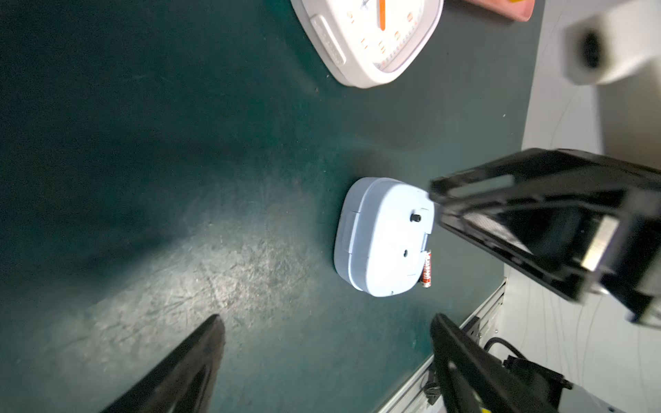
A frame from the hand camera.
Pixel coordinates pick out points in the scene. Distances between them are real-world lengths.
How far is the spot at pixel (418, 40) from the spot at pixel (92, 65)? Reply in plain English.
17.2cm or so.

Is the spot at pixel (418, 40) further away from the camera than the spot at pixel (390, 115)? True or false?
false

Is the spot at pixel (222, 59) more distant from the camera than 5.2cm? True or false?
true

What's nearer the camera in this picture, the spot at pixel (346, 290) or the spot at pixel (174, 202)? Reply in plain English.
I'd say the spot at pixel (174, 202).

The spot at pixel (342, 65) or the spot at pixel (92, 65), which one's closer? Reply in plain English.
The spot at pixel (92, 65) is in front.

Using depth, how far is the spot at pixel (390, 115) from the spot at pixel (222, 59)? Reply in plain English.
Best guess: 14.4cm.

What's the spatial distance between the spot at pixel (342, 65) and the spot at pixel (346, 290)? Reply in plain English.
Around 16.9cm, point to point.

